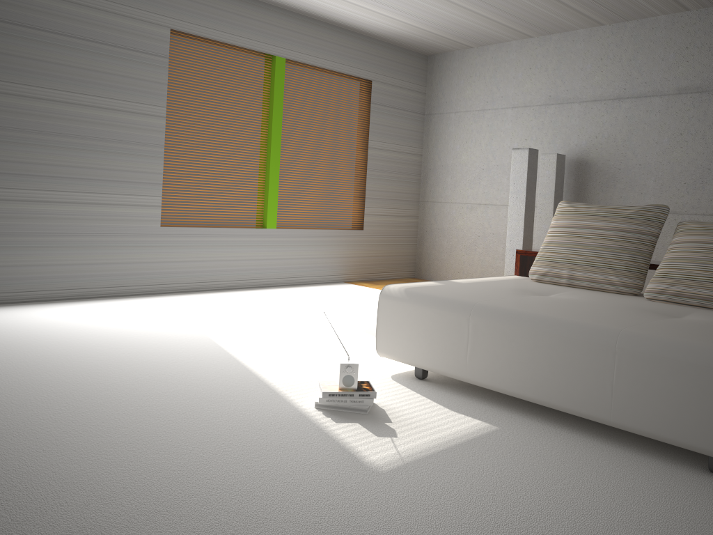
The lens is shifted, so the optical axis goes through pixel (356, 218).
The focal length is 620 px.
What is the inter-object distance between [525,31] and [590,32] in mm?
730

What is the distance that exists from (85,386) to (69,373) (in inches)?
10.1

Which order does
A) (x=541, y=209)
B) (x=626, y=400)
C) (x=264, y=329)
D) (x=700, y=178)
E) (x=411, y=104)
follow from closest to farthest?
(x=626, y=400)
(x=264, y=329)
(x=700, y=178)
(x=541, y=209)
(x=411, y=104)

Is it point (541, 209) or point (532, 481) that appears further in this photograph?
point (541, 209)

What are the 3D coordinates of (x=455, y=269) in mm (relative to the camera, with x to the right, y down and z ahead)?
(1319, 692, 8241)

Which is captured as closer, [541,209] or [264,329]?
[264,329]

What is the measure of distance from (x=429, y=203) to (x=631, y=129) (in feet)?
9.39

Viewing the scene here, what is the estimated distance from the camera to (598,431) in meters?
2.89

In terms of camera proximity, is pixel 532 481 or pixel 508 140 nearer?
pixel 532 481

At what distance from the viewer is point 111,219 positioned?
224 inches

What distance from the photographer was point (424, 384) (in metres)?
3.50

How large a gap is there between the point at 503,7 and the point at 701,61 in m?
2.03

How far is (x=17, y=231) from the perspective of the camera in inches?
203

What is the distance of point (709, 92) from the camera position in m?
6.07

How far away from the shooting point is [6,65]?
5.03m

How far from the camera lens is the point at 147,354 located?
3791 mm

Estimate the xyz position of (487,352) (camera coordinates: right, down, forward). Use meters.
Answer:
(0.67, 0.69, 3.16)

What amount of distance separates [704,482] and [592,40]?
562cm

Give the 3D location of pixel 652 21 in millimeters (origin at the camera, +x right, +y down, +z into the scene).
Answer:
(3112, -2066, 6481)

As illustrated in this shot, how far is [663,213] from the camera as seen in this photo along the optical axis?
412cm

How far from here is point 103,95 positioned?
5.58 meters

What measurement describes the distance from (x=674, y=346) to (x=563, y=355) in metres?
0.49

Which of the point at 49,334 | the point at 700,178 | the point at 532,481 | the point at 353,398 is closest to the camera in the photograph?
the point at 532,481
